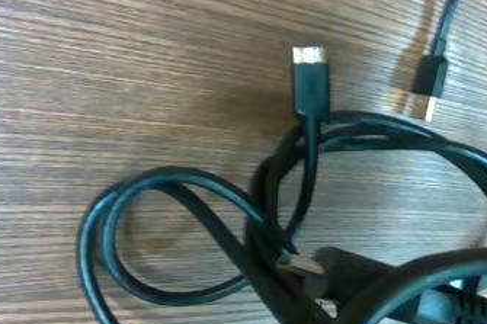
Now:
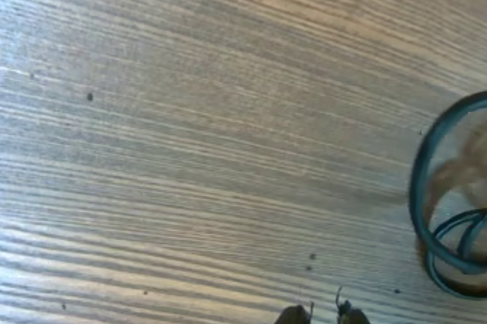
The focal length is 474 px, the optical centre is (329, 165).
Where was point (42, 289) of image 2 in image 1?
out of view
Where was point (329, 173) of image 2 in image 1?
[79, 155]
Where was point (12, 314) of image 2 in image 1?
out of view
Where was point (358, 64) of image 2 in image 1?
out of view
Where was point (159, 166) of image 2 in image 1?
out of view
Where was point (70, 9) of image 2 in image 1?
out of view
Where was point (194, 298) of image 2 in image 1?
out of view
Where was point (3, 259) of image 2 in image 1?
out of view
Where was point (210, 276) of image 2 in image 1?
out of view
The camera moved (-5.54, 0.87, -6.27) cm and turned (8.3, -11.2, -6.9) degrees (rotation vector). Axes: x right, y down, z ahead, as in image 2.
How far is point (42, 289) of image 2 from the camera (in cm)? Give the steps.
Match in image 1: out of view, so can't triangulate
Estimated depth ≈ 21.4 cm
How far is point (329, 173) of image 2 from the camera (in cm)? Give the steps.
Match in image 1: (79, 155)
Lens distortion: small
Corrected for the turn = (79, 155) rotated by (-8.3, 11.2, 6.9) degrees = (186, 200)
Disparity in x = 186 − 329 = -143 px
Pixels from centre = 186 − 329 = -143 px
Depth = (focal length × move right − pixels from centre × move ahead) / disparity = (474 × (-5.54) − (-143) × (-6.27)) / (-143) = (-2625.96 − 896.61) / (-143) = -3522.57 / (-143) = 24.6 cm
